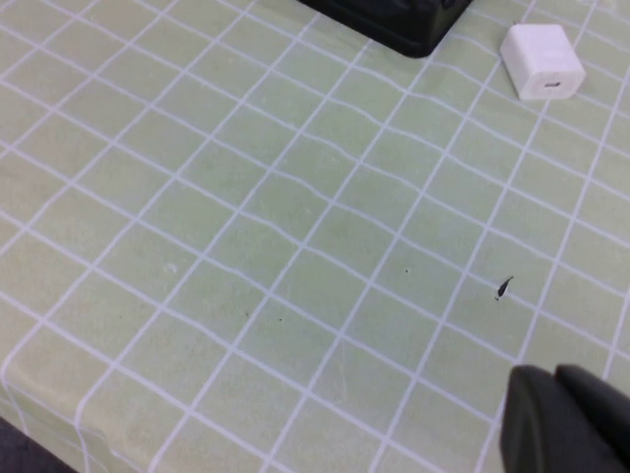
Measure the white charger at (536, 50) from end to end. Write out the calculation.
True size ~ 6.6 cm
Opposite edges: (524, 23), (558, 99)
Size in the image = sqrt((558 - 524)**2 + (99 - 23)**2) = 83 px
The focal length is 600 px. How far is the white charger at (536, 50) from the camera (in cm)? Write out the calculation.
Distance = focal length * true size / size in the image = 600 * 6.6 / 83 = 47.7 cm
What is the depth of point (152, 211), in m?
0.376
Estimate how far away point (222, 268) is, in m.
0.362
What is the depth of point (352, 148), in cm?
42.4
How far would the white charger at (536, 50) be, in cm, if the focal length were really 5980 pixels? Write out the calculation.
Distance = focal length * true size / size in the image = 5980 * 6.6 / 83 = 475.5 cm
